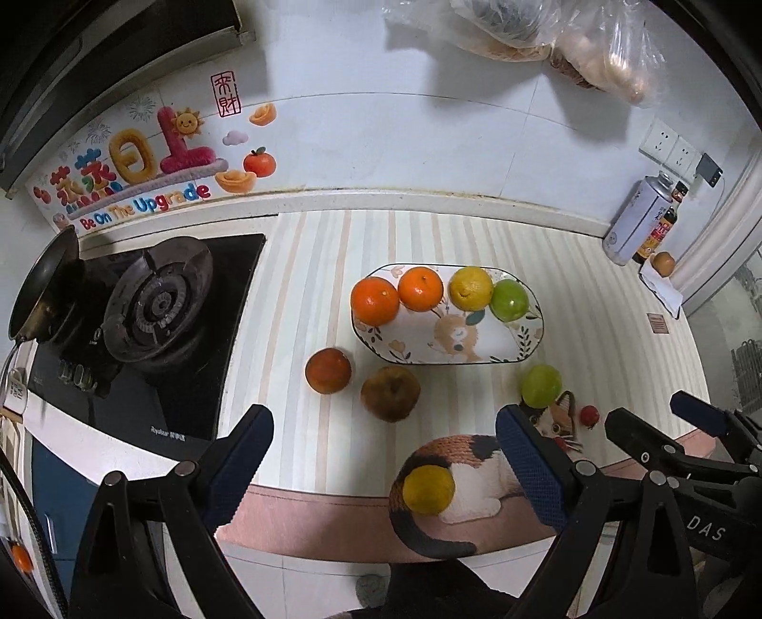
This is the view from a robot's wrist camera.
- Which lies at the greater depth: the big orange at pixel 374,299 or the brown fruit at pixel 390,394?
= big orange
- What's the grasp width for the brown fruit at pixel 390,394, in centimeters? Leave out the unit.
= 6.2
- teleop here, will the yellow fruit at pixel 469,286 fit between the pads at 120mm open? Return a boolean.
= true
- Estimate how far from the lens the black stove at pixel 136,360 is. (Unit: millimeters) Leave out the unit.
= 314
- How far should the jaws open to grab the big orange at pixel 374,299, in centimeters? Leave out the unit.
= 6.1
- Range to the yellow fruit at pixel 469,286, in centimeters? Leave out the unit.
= 36.9
